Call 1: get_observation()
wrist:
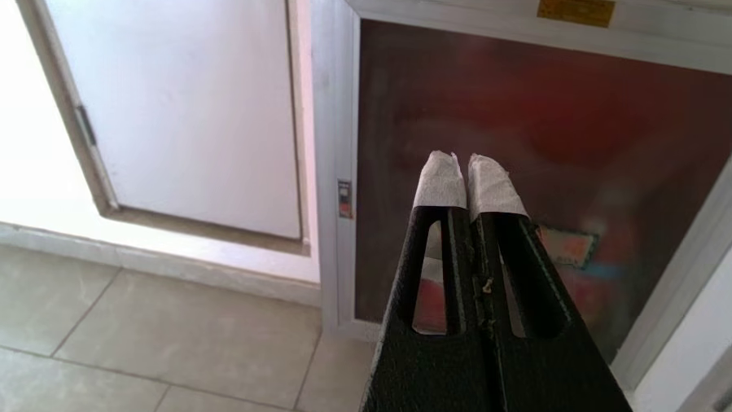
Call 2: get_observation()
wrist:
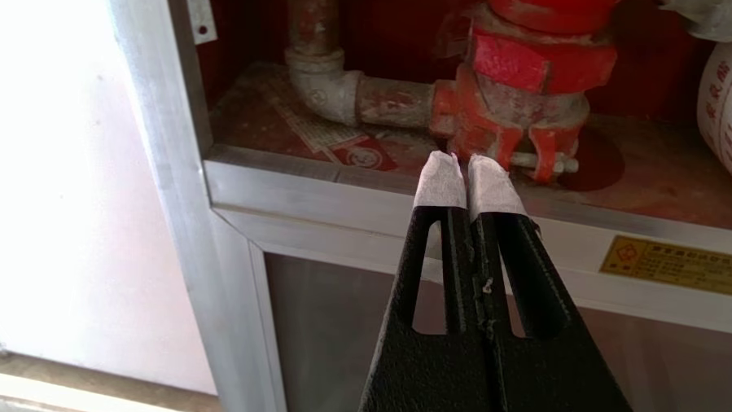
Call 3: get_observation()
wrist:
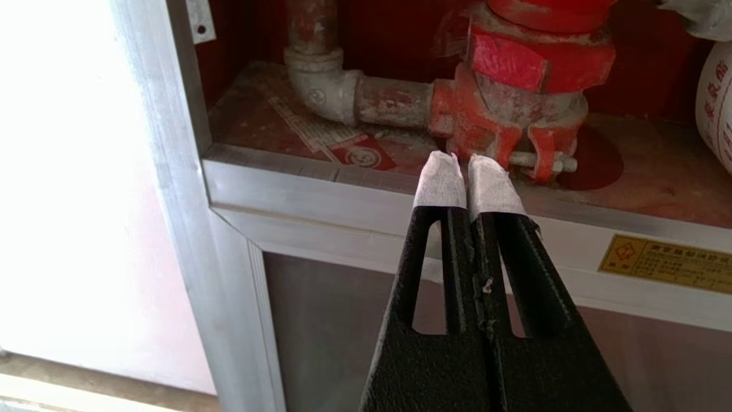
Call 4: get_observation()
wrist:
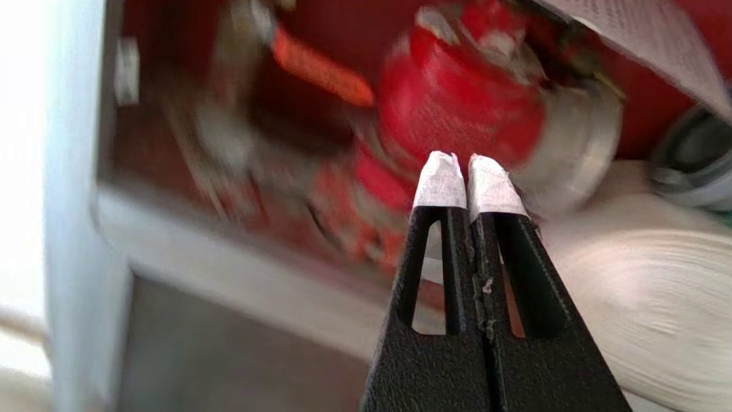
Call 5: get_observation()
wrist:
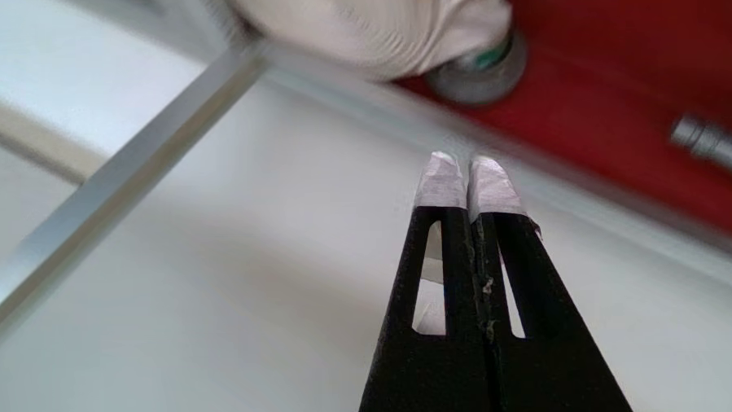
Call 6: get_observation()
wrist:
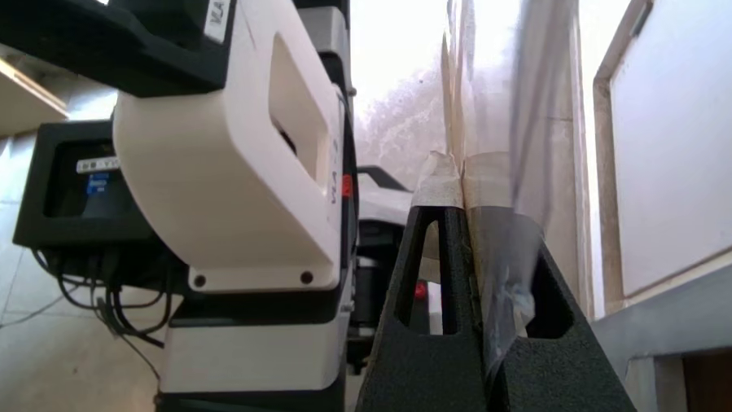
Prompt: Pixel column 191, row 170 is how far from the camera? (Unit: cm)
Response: 28.8

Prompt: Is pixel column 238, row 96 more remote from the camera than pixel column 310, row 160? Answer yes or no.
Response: No

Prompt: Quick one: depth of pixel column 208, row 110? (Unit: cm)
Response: 25.6

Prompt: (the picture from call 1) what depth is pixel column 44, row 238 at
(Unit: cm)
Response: 155.4

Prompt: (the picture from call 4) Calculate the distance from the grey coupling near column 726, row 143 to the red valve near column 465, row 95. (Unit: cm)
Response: 19.3

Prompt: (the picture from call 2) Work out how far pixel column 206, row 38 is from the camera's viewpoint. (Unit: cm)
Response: 32.3

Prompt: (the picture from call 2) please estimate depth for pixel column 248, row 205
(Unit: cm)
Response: 37.3

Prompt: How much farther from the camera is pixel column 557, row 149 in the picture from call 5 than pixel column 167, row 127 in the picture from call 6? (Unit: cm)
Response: 26.7

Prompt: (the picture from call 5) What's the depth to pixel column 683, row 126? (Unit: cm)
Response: 48.5

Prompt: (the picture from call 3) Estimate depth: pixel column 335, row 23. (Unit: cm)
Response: 36.1

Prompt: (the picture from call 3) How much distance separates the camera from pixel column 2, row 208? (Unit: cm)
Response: 81.5

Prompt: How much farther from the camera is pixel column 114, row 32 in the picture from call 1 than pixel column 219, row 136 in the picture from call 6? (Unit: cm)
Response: 84.3

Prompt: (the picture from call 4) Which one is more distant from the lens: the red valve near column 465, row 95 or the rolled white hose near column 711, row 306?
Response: rolled white hose

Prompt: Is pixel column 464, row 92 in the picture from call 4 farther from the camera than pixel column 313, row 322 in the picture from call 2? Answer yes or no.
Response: No

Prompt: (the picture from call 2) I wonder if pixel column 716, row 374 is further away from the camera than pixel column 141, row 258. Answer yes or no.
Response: No

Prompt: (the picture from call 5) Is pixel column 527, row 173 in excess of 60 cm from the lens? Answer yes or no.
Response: No

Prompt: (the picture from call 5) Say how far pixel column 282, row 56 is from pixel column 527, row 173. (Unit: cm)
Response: 25.3

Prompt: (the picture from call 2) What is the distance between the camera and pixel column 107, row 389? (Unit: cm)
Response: 109.0

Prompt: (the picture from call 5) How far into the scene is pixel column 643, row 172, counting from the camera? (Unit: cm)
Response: 51.0

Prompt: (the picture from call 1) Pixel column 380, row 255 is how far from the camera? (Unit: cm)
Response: 102.5

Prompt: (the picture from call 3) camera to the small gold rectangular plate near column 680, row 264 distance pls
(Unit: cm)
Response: 31.6

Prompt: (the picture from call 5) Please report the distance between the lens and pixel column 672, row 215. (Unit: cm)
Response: 46.1

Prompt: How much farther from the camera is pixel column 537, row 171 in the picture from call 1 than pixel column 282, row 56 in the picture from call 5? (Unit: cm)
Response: 30.9

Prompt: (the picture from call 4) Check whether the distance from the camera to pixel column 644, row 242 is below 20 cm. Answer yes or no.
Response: No

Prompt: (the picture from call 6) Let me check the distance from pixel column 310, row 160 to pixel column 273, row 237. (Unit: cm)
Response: 9.1

